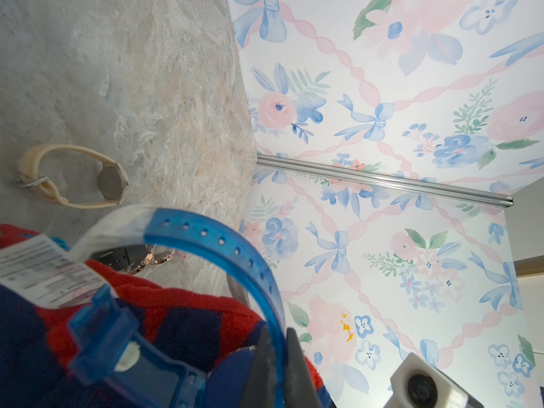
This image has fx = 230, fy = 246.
How much farther into the scene does the surface at [146, 331] lie than the blue watch at [204, 233]? Reply in plain English.
3.3 cm farther.

please estimate depth for the surface at [372, 19]
Reply in plain English.
It's roughly 44.6 cm from the lens.

I want the one farther from the camera, the surface at [140, 111] or the surface at [366, 179]. Reply in plain English.
Probably the surface at [366, 179].

I want the depth gap: how far behind the surface at [64, 105] is the surface at [412, 259]? Reply in plain English.
My estimate is 56.3 cm.

